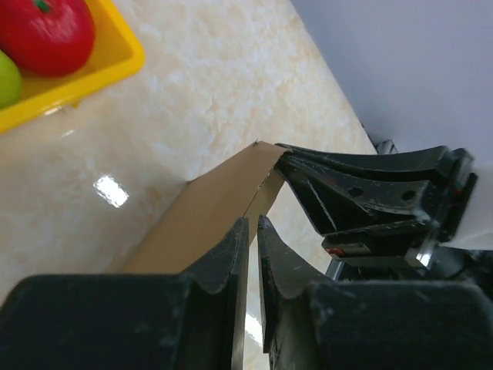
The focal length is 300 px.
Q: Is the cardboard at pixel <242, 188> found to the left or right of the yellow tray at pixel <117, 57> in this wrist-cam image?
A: right
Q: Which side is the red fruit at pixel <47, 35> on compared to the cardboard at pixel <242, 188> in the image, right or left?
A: left
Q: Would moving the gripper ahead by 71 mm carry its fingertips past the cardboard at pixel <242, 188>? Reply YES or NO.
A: YES
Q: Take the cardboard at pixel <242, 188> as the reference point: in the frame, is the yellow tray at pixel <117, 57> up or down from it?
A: up
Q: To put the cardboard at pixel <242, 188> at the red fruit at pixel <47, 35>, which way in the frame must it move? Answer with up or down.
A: up
